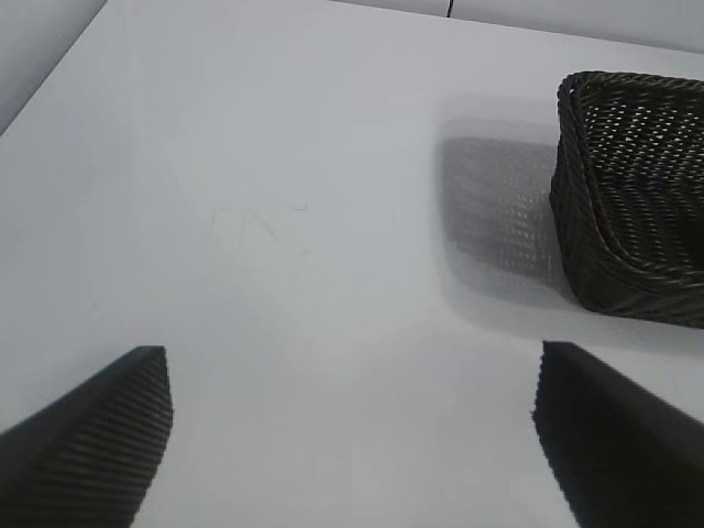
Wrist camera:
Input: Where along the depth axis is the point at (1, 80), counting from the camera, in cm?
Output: Roughly 52.7 centimetres from the viewpoint.
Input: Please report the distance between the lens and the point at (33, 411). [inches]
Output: I'd estimate 13.3 inches.
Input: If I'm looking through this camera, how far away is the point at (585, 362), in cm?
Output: 11.0 centimetres, roughly.
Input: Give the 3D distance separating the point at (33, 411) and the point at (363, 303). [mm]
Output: About 216 millimetres, straight-line.
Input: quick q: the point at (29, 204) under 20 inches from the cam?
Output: Yes
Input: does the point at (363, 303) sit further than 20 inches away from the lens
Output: No
